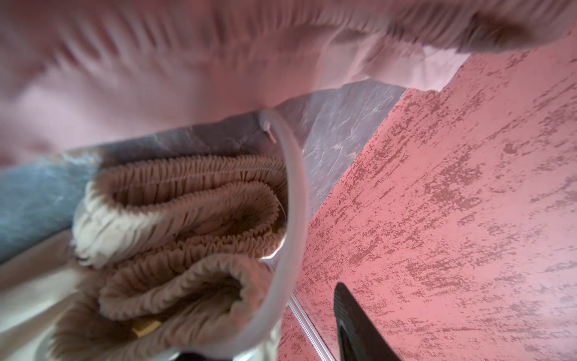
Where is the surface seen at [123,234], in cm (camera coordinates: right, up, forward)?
(-5.8, -1.8, 7.2)

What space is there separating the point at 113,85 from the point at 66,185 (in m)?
0.046

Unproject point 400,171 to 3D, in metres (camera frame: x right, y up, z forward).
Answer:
(0.170, 0.011, 0.302)

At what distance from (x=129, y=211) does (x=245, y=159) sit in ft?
0.173

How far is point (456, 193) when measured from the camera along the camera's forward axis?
0.837 feet

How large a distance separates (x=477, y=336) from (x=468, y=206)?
0.193 m

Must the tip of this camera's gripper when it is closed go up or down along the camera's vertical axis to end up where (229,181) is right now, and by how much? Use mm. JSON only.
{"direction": "up", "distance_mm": 50}

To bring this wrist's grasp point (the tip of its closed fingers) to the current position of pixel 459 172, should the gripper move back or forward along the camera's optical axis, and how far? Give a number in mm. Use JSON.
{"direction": "forward", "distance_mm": 151}

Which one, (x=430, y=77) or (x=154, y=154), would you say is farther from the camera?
(x=430, y=77)

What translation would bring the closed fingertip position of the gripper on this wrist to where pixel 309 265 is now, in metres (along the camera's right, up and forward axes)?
(0.071, -0.199, 0.534)

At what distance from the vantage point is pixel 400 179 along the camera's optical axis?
1.002 ft

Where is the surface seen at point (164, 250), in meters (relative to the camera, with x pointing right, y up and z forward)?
(-0.052, -0.029, 0.087)

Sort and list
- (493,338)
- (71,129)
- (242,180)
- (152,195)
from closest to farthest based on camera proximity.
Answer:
(71,129), (152,195), (242,180), (493,338)

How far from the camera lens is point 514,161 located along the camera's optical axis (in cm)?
20.6

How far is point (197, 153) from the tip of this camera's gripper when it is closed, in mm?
75

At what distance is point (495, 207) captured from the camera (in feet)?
0.752

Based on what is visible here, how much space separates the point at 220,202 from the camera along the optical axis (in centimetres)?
9.8

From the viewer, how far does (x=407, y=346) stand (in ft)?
1.355

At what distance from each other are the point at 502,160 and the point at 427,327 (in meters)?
0.300

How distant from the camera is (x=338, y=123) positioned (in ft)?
0.576

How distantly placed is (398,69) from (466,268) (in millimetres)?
291

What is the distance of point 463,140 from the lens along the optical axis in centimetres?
23.2

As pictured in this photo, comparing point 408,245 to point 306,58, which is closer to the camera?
point 306,58

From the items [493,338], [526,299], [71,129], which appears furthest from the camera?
[493,338]

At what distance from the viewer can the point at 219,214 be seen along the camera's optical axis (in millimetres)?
103

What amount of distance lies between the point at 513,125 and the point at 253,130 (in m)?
0.257

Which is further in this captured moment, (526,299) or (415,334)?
(415,334)
